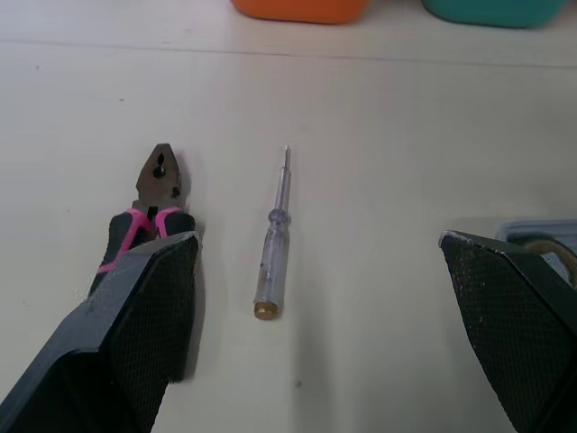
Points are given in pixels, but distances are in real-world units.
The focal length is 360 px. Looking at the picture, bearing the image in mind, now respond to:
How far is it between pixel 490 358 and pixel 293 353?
0.12 m

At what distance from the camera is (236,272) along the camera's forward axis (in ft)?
0.68

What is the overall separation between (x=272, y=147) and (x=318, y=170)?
4.0 cm

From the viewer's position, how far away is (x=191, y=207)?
0.759 ft

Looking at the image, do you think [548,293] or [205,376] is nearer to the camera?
[548,293]

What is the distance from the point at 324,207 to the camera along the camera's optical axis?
0.776 ft

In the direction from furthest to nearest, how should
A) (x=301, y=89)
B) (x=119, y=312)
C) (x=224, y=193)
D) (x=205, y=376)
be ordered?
(x=301, y=89)
(x=224, y=193)
(x=205, y=376)
(x=119, y=312)

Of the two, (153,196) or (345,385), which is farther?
(153,196)

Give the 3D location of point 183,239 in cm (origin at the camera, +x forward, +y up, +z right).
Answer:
(9.1, -0.6, -2.7)

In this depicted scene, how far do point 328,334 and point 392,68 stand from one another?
0.857 ft

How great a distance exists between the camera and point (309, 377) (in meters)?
0.18

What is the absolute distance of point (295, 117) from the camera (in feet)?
0.94

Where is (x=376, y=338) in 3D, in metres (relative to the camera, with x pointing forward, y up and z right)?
(0.189, -0.067, 0.047)

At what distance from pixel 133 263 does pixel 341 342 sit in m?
0.14

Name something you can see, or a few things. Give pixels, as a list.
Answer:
- clear-handled screwdriver (273, 247)

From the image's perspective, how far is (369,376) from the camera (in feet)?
0.58

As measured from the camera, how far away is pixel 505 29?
384mm

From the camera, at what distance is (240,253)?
0.21 meters
